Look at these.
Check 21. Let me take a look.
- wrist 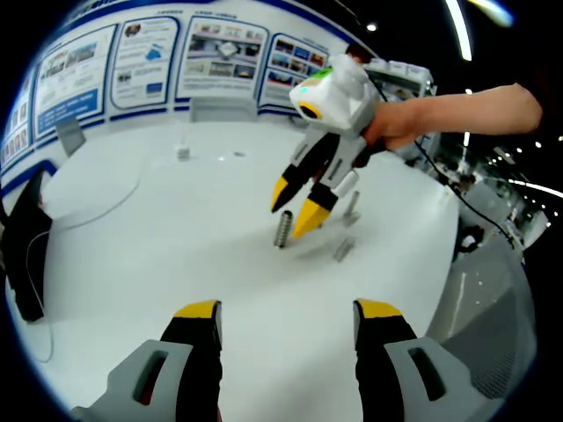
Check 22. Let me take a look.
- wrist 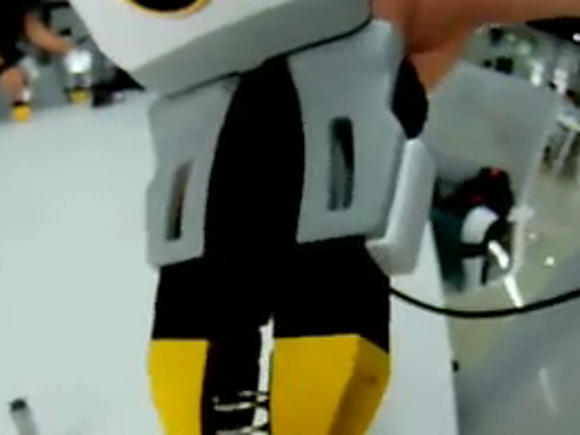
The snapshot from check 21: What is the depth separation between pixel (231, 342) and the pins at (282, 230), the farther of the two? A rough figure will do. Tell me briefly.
Something like 4 inches.
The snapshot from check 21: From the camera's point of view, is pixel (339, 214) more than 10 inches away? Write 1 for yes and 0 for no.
1
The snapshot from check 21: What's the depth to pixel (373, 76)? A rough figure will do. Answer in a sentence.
Its depth is about 79 inches.
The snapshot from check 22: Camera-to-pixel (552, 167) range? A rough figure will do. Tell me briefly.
About 188 inches from the camera.
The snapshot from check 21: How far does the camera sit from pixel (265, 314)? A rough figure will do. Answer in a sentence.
That's 7 inches.
